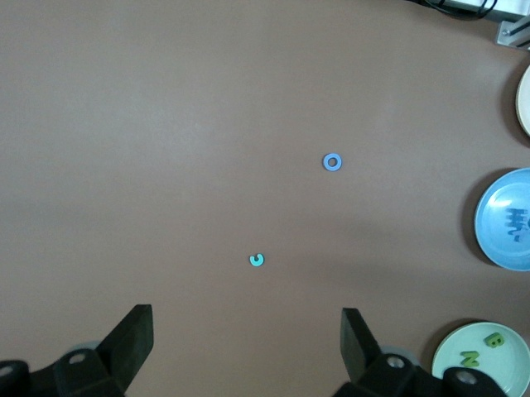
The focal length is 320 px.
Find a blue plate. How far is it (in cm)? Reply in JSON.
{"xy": [503, 208], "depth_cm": 61.8}
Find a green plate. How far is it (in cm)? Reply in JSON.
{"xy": [505, 361], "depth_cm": 64.5}
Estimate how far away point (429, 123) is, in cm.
60.5
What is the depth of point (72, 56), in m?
0.578
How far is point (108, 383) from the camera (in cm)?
8.6
